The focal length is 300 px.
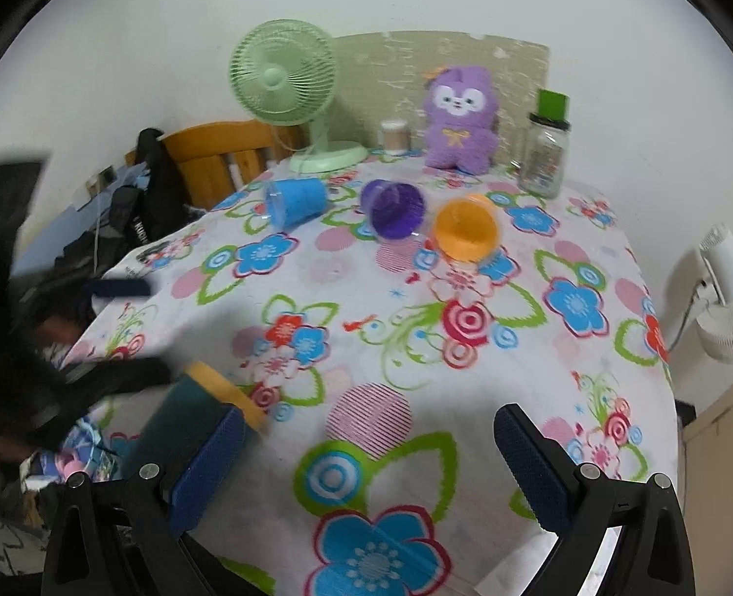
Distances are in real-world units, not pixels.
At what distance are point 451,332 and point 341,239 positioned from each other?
18.8cm

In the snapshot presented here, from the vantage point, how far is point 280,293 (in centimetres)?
30.9

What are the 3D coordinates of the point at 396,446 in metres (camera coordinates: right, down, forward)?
(0.020, 0.100, 0.186)

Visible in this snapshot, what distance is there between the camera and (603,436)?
16.1cm

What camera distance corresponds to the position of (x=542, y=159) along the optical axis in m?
0.39

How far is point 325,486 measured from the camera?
16.9 cm

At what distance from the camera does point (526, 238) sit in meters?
0.34

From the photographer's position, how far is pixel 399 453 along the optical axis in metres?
0.18

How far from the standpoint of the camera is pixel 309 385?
0.23m

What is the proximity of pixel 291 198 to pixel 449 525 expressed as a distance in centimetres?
38.1

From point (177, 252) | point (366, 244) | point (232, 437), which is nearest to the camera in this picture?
point (232, 437)

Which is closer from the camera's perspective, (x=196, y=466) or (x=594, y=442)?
(x=196, y=466)

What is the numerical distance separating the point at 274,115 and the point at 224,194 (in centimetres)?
53.9

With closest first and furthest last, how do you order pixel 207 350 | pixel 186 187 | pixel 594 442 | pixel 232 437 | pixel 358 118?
pixel 232 437 → pixel 594 442 → pixel 207 350 → pixel 358 118 → pixel 186 187

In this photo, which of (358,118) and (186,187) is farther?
(186,187)

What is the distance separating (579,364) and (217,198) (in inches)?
43.21

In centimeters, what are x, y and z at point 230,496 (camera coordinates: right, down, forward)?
(-9.7, 13.7, 16.2)

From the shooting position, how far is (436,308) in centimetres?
27.3

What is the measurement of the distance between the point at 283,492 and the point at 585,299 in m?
0.33

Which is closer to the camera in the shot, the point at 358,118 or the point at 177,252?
the point at 177,252

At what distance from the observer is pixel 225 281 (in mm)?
336

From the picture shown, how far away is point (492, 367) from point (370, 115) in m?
0.61

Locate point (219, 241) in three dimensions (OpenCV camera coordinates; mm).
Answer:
(-221, -88, 411)
